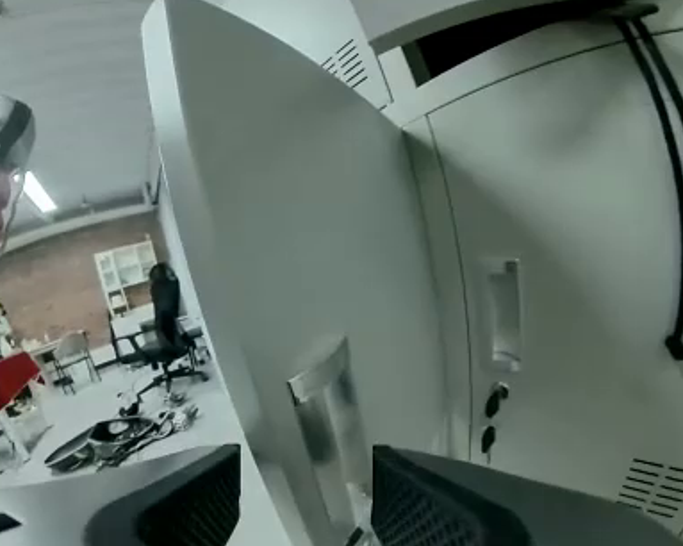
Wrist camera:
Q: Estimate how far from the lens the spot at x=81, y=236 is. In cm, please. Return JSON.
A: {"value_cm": 329.1}
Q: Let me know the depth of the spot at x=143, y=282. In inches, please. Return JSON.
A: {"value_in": 151.0}
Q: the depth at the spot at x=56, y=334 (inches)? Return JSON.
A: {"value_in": 109.9}
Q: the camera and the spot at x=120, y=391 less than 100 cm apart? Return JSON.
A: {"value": false}
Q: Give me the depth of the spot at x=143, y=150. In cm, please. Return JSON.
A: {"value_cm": 294.8}
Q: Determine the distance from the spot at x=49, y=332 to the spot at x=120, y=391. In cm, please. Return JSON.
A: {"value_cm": 240.3}
